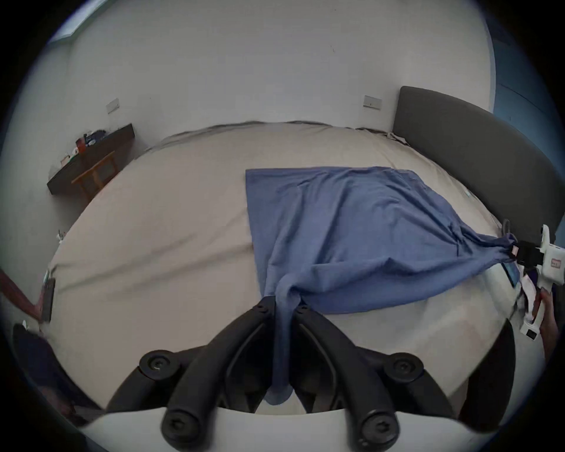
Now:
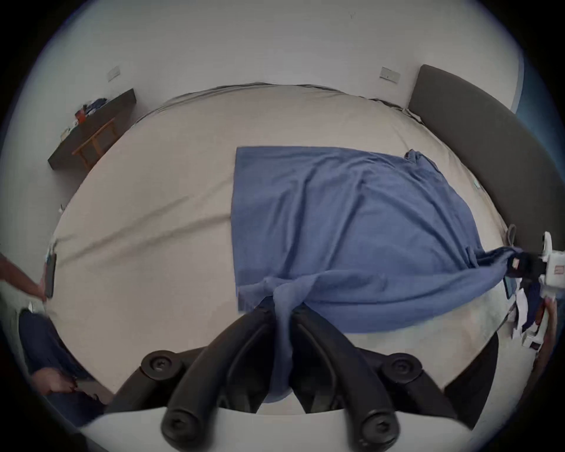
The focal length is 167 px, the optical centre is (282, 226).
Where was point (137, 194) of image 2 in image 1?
[146, 226]
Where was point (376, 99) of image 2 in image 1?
[362, 128]
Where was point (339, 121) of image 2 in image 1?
[332, 153]
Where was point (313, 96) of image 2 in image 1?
[304, 132]
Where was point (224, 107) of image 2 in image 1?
[223, 145]
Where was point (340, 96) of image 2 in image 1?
[328, 128]
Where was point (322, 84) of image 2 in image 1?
[311, 119]
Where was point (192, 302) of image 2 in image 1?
[214, 330]
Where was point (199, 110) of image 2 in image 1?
[200, 147]
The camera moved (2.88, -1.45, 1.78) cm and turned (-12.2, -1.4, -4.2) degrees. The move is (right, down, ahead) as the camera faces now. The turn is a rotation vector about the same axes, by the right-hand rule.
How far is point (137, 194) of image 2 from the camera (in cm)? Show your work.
In image 1: (146, 226)
Lens distortion: too large to triangulate
Estimated depth ≈ 29.3 cm
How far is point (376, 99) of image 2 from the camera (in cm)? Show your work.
In image 1: (362, 128)
Lens distortion: too large to triangulate
Estimated depth ≈ 92.3 cm
